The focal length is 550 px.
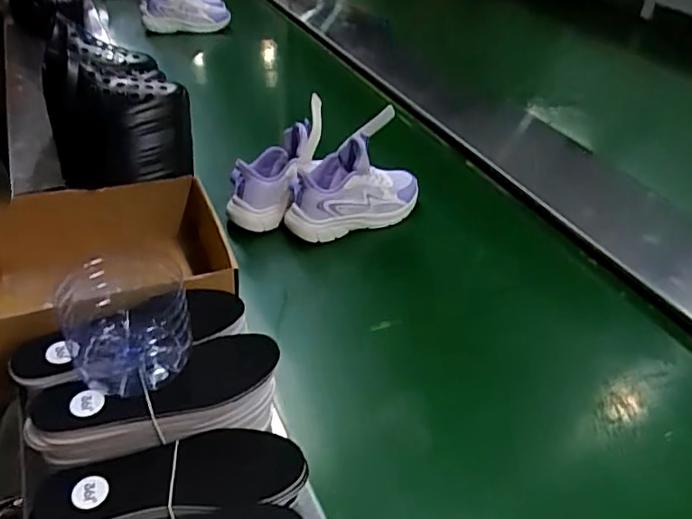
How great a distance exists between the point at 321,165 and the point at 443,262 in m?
0.247

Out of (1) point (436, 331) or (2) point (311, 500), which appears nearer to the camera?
(2) point (311, 500)

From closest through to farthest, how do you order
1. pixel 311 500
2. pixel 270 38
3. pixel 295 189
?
pixel 311 500, pixel 295 189, pixel 270 38

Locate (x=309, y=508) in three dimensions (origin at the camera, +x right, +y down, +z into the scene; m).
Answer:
(-0.033, 0.226, 0.502)

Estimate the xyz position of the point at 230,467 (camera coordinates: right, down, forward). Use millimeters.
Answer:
(-100, 180, 477)

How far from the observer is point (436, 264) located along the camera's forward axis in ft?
2.681

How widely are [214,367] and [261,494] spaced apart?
0.122m

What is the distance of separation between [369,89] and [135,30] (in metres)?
0.713

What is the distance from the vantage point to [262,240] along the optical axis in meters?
0.870

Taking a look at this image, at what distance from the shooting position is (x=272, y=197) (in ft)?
2.832

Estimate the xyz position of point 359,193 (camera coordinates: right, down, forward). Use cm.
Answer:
(2.0, -10.3, 85.7)

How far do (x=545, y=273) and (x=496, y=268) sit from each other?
3.06 inches

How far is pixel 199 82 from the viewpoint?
62.89 inches

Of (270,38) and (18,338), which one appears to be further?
(270,38)

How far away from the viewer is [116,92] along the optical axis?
2.344 feet

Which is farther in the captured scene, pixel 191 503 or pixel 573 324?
pixel 573 324

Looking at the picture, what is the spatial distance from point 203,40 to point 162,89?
36.43 inches

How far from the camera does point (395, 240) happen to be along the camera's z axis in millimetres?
899

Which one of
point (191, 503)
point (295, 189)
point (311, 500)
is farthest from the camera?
point (295, 189)

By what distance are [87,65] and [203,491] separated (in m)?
0.547

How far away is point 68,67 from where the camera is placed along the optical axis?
712 millimetres

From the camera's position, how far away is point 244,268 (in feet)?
2.712

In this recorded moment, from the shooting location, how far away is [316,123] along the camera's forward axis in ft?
2.969
